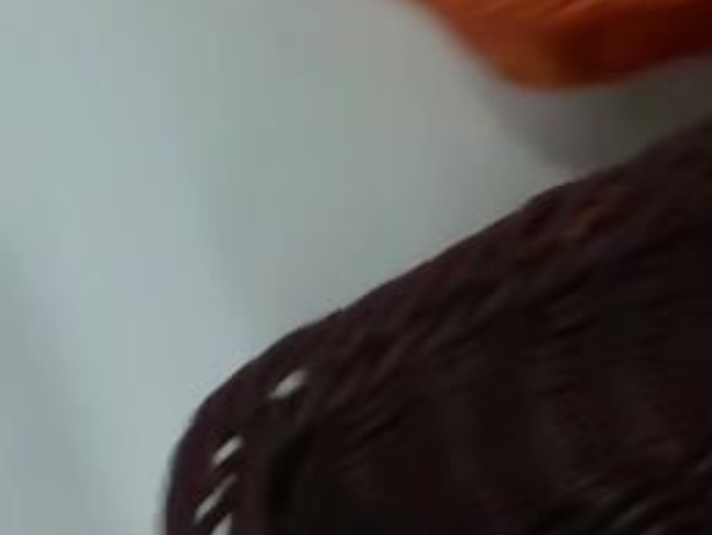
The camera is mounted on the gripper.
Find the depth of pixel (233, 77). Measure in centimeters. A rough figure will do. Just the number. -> 41
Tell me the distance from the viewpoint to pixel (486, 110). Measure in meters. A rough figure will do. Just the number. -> 0.41
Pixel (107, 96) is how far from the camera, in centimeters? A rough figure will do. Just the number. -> 41
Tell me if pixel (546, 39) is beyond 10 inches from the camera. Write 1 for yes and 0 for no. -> 1
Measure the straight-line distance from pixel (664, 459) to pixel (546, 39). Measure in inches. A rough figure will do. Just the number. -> 4
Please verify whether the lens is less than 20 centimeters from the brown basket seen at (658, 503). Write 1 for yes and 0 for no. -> 0
